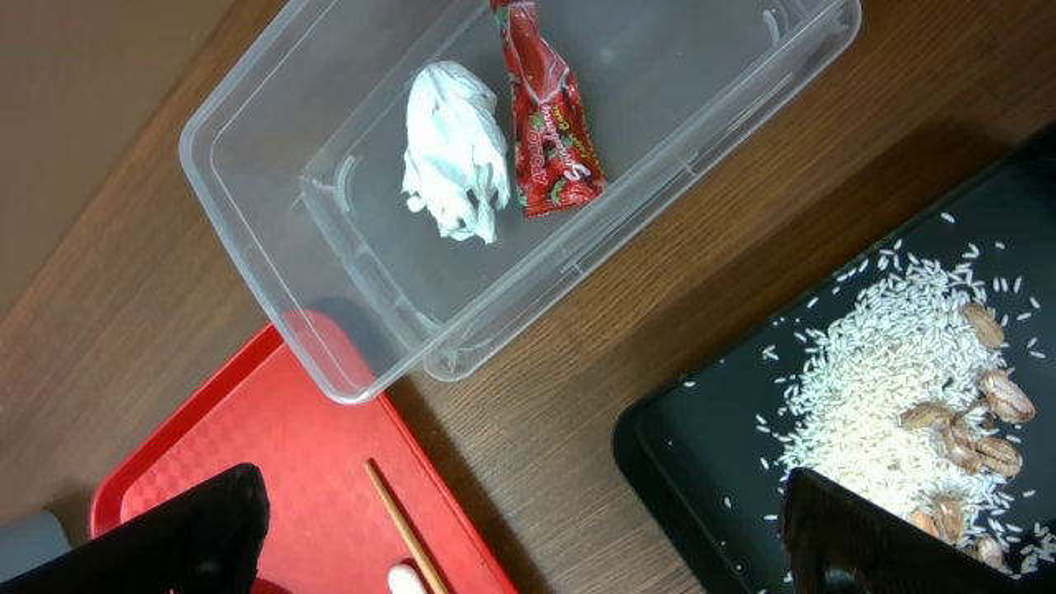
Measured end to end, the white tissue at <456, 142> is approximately 9.9 cm.
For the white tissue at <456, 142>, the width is 5.9 cm.
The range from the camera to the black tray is 30.6 cm.
